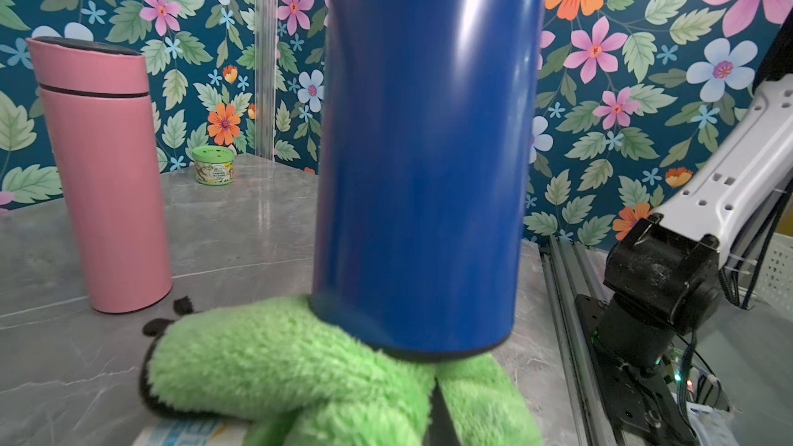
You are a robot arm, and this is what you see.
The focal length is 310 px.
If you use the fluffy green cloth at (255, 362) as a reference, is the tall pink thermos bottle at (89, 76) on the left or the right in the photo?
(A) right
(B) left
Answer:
(B)
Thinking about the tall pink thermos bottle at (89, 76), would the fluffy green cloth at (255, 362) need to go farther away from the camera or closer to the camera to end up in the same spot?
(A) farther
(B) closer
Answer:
(A)
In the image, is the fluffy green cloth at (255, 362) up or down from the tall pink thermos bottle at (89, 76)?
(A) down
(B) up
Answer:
(A)
